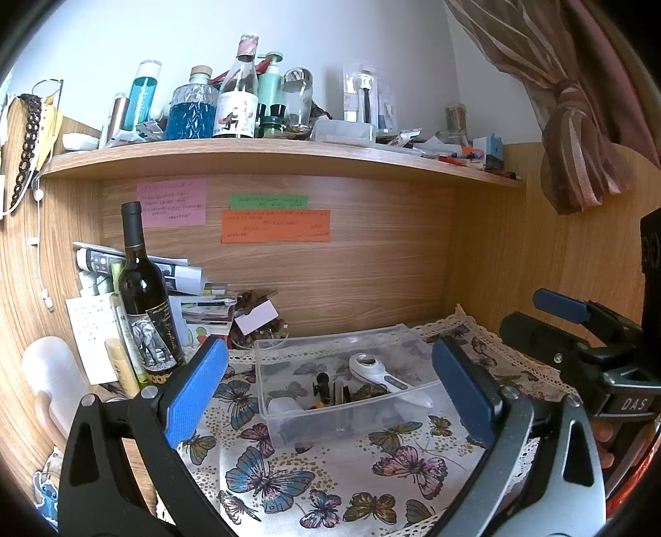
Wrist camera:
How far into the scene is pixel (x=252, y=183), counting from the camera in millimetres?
420
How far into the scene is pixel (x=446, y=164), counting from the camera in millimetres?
288
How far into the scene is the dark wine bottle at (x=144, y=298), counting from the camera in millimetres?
240
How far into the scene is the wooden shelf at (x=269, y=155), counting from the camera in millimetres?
242
